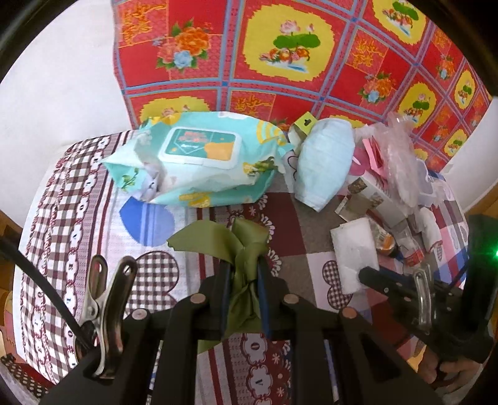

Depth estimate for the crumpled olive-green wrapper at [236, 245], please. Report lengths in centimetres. About 12.1 cm.
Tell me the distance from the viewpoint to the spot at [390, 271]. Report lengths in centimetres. About 14.8 cm.
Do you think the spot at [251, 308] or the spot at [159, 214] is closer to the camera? The spot at [251, 308].
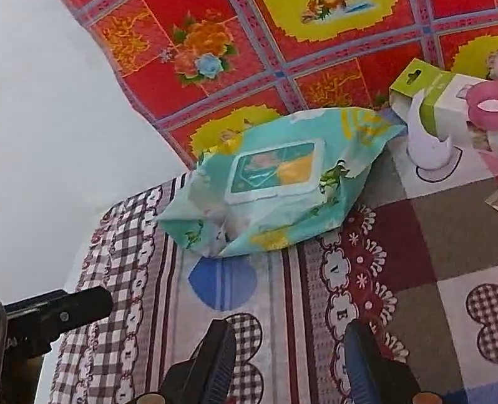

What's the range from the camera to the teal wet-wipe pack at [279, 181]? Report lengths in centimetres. About 33.1 cm.
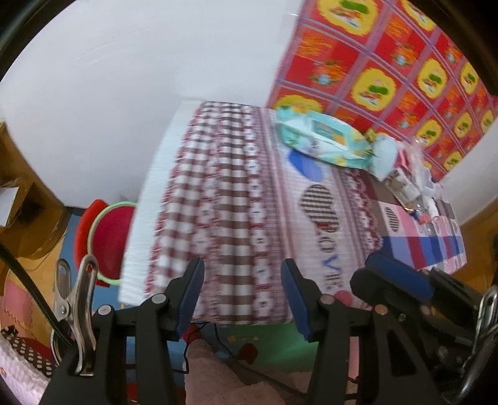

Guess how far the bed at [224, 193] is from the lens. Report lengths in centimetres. About 26.1 cm.
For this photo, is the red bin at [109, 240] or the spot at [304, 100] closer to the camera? The spot at [304, 100].
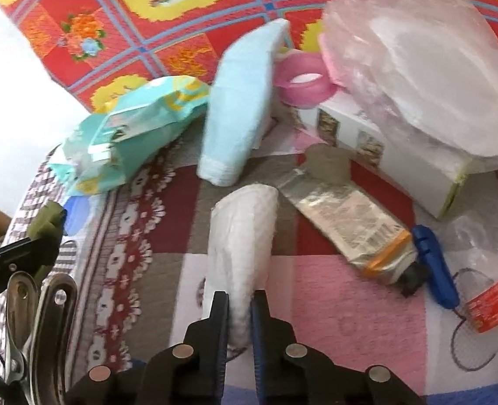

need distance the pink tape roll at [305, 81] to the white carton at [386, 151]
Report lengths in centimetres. About 7.0 cm.
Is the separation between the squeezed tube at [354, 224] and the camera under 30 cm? Yes.
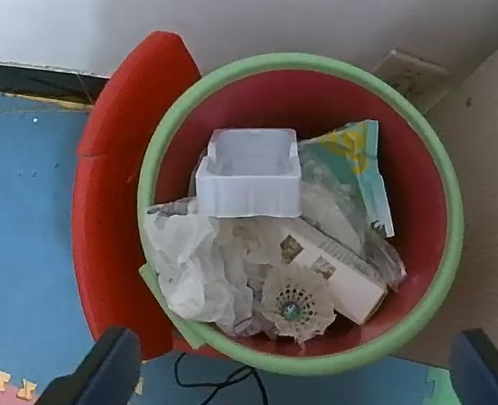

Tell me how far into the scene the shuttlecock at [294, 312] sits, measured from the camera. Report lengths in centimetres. About 34.5 cm.
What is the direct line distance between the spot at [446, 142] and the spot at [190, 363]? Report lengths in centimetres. About 55.4 cm.
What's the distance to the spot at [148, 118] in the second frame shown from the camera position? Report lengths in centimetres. About 40.2 cm.
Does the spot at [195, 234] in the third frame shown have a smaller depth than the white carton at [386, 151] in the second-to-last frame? No.
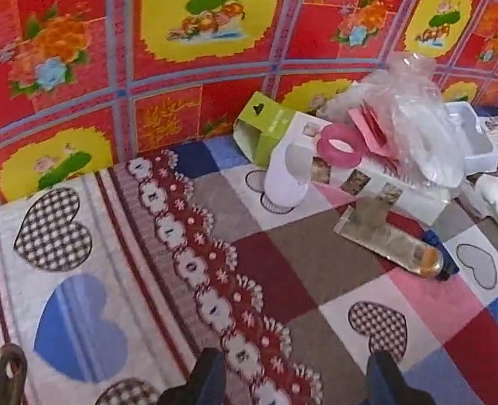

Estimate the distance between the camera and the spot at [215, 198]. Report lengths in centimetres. About 31.7 cm.
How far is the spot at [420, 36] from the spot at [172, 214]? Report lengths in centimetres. About 35.9 cm.
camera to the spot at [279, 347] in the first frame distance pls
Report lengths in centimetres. About 14.7 cm.
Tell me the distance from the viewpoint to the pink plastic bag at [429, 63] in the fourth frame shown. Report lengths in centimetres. About 10.6 cm.
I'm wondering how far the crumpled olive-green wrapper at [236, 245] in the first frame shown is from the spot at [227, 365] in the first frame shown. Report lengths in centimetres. About 12.0 cm.
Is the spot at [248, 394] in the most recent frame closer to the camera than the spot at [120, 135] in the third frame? Yes.
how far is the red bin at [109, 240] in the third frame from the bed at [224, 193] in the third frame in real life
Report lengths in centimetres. About 53.0 cm.
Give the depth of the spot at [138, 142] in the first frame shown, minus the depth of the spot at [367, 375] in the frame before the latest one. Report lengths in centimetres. -57.9 cm.
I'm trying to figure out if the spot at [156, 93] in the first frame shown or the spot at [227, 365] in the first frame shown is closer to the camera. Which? The spot at [227, 365] in the first frame shown.
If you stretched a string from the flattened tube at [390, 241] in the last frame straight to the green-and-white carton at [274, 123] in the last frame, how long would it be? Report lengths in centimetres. About 15.3 cm.
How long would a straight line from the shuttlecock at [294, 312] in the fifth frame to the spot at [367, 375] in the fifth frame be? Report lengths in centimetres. About 51.2 cm.
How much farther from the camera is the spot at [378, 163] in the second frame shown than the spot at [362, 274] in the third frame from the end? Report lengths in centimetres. 19.2 cm.
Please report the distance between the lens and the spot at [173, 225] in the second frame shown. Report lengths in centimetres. About 35.8 cm.
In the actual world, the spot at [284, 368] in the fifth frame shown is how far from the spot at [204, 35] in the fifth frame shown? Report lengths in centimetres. About 43.7 cm.
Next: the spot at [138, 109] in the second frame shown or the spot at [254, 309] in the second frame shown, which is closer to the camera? The spot at [254, 309] in the second frame shown.
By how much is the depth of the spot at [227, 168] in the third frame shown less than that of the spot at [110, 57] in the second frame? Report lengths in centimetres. 6.1 cm.
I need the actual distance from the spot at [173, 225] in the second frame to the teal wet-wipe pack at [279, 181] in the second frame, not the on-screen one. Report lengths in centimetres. About 10.8 cm.
